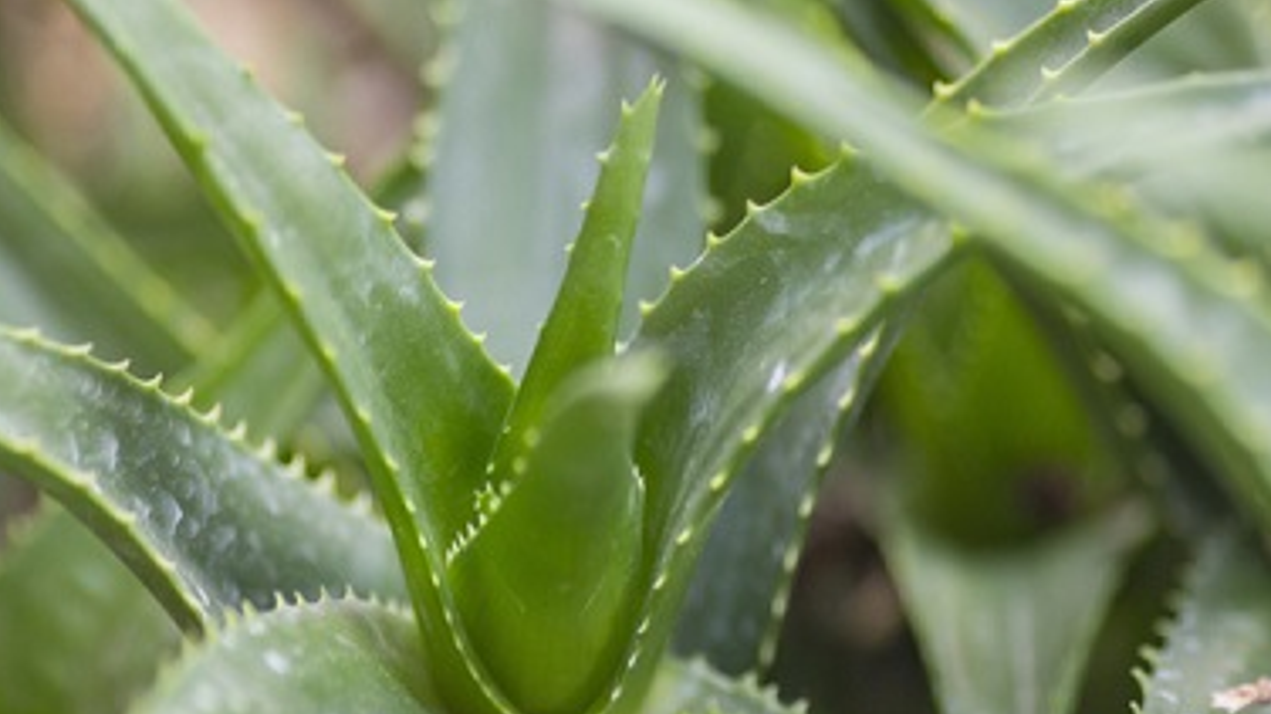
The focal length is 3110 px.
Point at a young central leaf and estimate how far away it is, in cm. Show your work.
Pixel: (562, 549)
Opposite edges: (522, 712), (610, 360)
Span in pixels = √((610 − 522)² + (712 − 360)²) = 363 px
Actual span ≈ 8.1 cm
Depth = focal length × actual span ÷ span in pixels = 3110 × 8.1 ÷ 363 = 69.4 cm
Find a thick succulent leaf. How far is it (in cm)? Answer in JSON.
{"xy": [755, 360], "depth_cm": 70.5}
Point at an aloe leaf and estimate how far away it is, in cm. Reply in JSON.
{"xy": [1228, 113], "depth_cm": 64.7}
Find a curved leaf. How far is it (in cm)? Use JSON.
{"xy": [1009, 644], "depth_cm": 86.3}
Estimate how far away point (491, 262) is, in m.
0.874
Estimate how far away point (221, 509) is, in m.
0.760
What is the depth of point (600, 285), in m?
0.706
